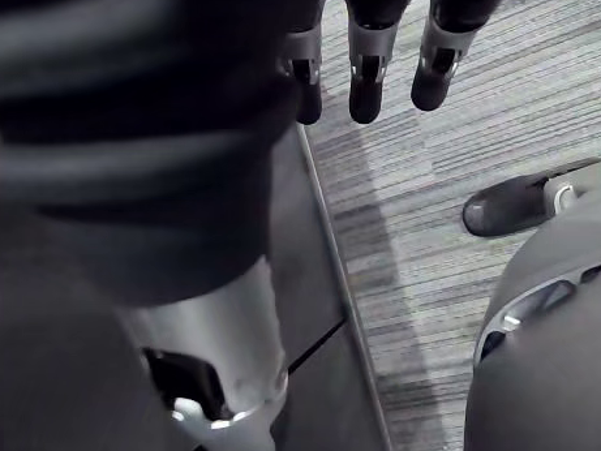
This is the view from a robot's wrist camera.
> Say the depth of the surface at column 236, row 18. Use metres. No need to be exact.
The surface at column 236, row 18 sits about 0.04 metres away.
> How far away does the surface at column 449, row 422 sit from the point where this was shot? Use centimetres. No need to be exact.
Maybe 57 centimetres.
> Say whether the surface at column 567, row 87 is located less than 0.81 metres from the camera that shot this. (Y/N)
Y
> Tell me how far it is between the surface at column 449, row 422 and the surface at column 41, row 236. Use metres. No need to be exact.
Straight line: 0.60 metres.
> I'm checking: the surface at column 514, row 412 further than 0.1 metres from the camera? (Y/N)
N
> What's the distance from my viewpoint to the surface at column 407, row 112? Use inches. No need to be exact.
Its depth is about 23 inches.
